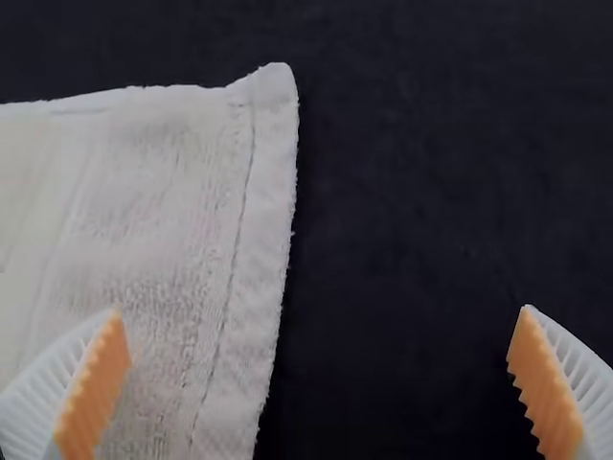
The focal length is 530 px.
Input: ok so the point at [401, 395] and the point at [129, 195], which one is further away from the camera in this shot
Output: point at [129, 195]
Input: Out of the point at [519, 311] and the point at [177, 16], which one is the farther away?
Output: point at [177, 16]
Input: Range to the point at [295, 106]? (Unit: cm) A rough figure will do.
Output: 15
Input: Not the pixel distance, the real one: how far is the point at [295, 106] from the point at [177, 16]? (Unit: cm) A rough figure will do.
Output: 8
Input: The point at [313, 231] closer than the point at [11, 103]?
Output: Yep.
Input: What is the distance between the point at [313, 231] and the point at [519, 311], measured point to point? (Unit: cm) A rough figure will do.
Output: 6
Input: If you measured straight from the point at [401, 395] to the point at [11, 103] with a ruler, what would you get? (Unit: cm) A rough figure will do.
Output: 18
